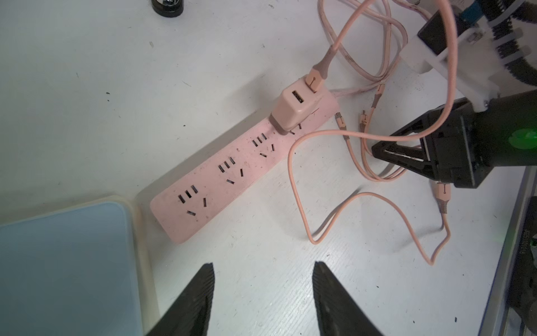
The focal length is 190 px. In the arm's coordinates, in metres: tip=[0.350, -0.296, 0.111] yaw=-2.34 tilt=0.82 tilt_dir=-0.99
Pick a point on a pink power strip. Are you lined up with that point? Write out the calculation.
Pink power strip: pixel (196, 197)
Where the gripper would land if lowered straight down: (243, 253)
Error right in the picture: about -0.046 m
Error up in the picture: about 0.046 m
Picture right, in the arm's axes = (cos(yaw), sin(yaw)) = (cos(-2.34), sin(-2.34)) = (-0.696, -0.718)
Picture up, in the arm's axes = (-sin(yaw), cos(yaw)) = (0.718, -0.696)
Move = error right * picture right + error up * picture up = -0.046 * (-0.696, -0.718) + 0.046 * (0.718, -0.696) = (0.065, 0.001) m
Target = tip + move = (0.350, -0.296) + (0.065, 0.001) = (0.415, -0.295) m
Length of the move = sqrt(0.065^2 + 0.001^2) = 0.065 m
Lined up (within 0.02 m)? 0.065 >= 0.02, so no
